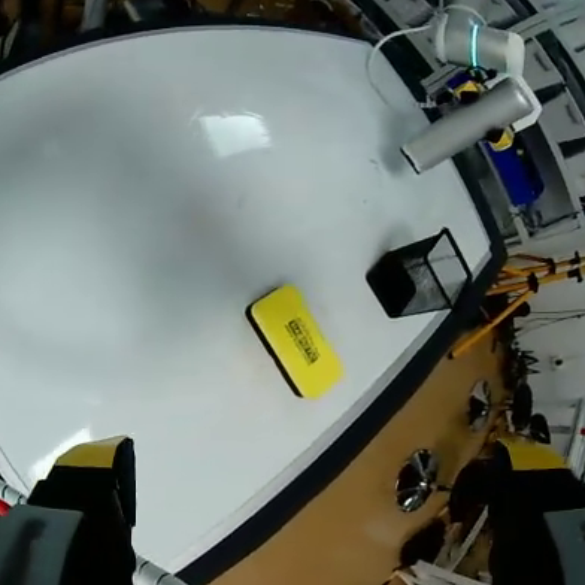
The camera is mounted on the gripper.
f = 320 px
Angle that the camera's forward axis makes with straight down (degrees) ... 32
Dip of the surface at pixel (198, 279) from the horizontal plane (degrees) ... 0
